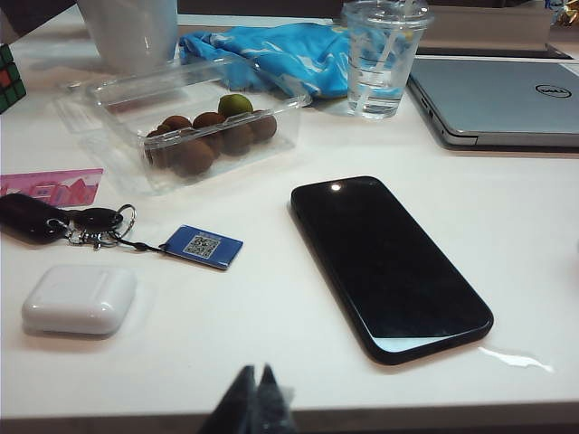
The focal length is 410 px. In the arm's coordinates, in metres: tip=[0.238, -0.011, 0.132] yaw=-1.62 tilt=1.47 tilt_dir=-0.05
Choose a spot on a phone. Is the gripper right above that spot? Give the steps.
Phone: at (390, 268)
Going straight down, the gripper lands: below the picture
Gap right in the picture ≈ 0.072 m
Gap up in the picture ≈ 0.150 m
Picture right, in the arm's axes = (cos(yaw), sin(yaw)) = (cos(-1.62), sin(-1.62)) = (-0.049, -0.999)
Picture up, in the arm's axes = (-sin(yaw), cos(yaw)) = (0.999, -0.049)
Move = gap right · picture right + gap up · picture up = 0.072 · (-0.049, -0.999) + 0.150 · (0.999, -0.049) = (0.146, -0.079) m
Goal = tip + move = (0.238, -0.011) + (0.146, -0.079) = (0.384, -0.090) m
Length of the move = √(0.146² + (-0.079)²) = 0.166 m
Lined up (within 0.02 m)? 0.166 ≥ 0.02, so no
